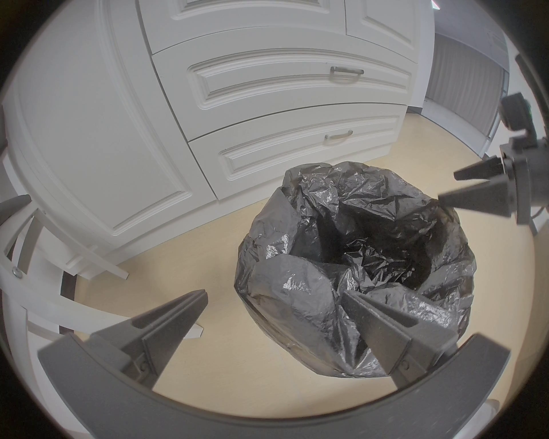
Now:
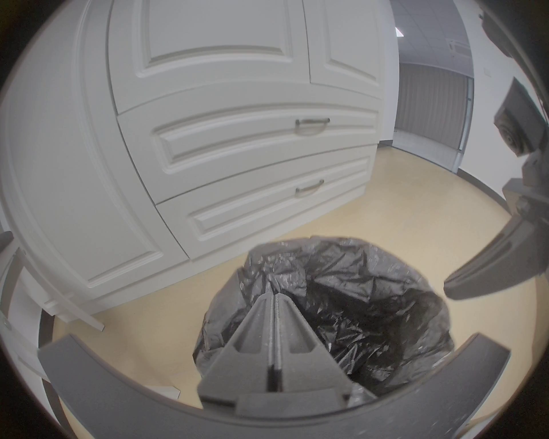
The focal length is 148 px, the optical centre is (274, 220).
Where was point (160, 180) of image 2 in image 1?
[195, 117]
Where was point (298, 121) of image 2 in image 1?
[332, 68]
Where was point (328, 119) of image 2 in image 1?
[362, 71]
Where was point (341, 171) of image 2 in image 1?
[369, 125]
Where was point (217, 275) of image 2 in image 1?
[243, 217]
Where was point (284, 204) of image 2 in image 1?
[312, 150]
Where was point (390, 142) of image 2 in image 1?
[419, 110]
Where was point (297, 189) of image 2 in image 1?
[326, 137]
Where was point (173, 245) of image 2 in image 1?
[203, 185]
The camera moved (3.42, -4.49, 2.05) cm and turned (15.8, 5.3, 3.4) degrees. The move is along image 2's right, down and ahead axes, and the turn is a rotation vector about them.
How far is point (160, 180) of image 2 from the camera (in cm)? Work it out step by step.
In image 1: (195, 117)
Lens distortion: too large to triangulate
Depth ≈ 23.6 cm
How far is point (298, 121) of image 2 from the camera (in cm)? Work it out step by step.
In image 1: (332, 68)
Lens distortion: too large to triangulate
Depth ≈ 30.5 cm
